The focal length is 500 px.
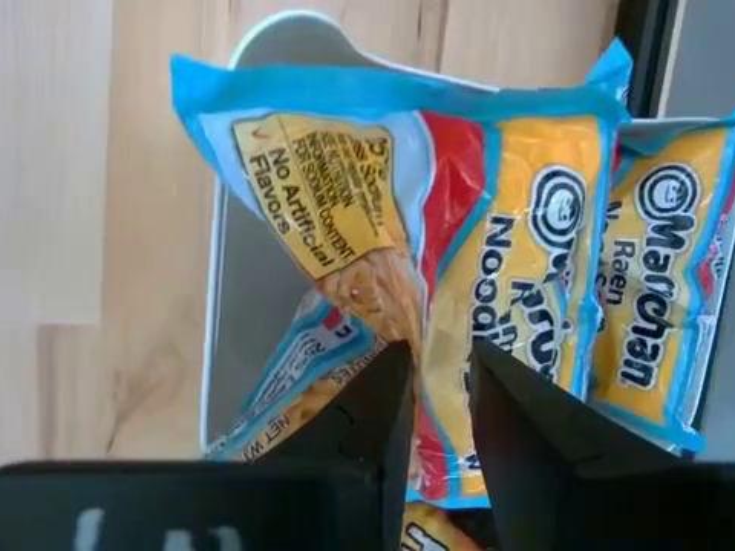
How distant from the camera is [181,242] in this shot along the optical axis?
0.204 m

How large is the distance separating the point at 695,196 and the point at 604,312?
0.053 m

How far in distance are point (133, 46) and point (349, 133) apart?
0.123 metres

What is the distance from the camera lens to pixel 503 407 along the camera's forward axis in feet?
0.273

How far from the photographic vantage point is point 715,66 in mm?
274

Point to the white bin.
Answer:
(224, 322)

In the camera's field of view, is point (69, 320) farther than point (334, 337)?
Yes

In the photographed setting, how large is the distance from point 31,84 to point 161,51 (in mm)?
46

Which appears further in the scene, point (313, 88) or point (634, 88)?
point (634, 88)

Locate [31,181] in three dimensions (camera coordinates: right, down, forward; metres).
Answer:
(-0.122, -0.034, 0.185)

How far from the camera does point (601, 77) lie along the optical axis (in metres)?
0.159

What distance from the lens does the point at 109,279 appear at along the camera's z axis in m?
0.198

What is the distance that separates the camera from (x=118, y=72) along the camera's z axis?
7.39 inches

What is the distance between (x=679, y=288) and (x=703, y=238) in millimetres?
20

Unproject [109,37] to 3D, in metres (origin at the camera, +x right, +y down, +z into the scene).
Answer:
(-0.094, -0.087, 0.185)

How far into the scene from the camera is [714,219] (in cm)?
17.2

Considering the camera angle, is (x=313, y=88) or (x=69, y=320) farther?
(x=69, y=320)

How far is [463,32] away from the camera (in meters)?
0.226
